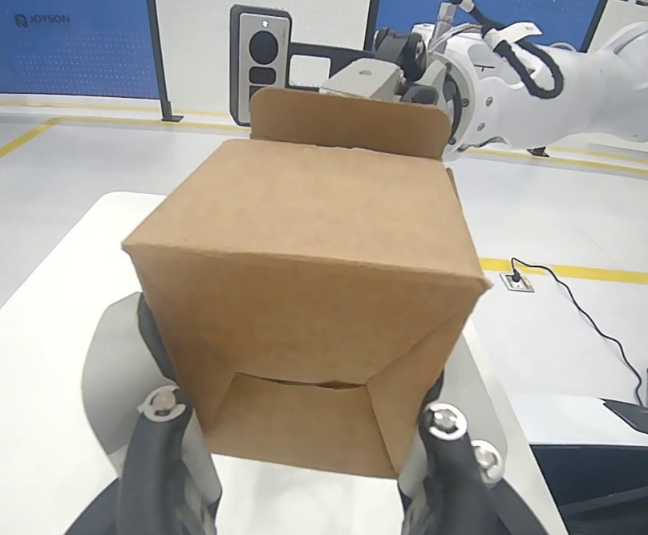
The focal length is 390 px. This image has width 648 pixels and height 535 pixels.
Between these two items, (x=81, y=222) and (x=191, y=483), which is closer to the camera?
(x=191, y=483)

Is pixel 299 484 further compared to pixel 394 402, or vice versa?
pixel 299 484

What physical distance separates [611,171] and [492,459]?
12.438 ft

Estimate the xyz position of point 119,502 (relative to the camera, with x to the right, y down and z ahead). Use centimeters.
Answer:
(-3.9, 4.4, 6.4)

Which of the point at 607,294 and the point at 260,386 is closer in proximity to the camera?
the point at 260,386

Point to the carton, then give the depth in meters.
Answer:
[296, 272], 0.080 meters

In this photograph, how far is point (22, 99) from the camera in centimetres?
293.7

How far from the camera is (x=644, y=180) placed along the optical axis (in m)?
3.009

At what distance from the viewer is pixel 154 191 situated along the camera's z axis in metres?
2.085

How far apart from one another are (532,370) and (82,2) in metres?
3.385

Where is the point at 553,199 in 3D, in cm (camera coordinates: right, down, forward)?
(144.9, -42.8, 252.8)

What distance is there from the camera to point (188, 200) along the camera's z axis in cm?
9.5

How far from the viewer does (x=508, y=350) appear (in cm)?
137.6

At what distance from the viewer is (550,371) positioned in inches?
51.73

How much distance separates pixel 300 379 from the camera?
10.1 cm

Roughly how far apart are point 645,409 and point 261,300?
99.6 cm

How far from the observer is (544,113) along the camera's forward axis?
0.339 meters

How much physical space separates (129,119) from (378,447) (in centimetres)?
344.7
